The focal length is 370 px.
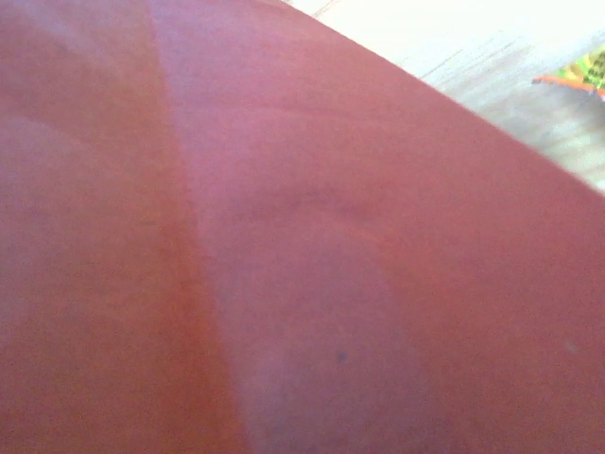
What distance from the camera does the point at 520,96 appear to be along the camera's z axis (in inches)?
4.71

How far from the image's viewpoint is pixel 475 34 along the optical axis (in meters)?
0.13

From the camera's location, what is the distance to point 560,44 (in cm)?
11.4

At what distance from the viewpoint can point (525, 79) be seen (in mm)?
119

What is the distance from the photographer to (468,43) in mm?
130

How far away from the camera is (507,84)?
0.401ft

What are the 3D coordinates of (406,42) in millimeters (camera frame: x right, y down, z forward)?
(42, -73, 145)

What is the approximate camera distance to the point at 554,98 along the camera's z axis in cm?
11.4

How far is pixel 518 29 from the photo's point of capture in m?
0.12

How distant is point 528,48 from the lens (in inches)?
4.68
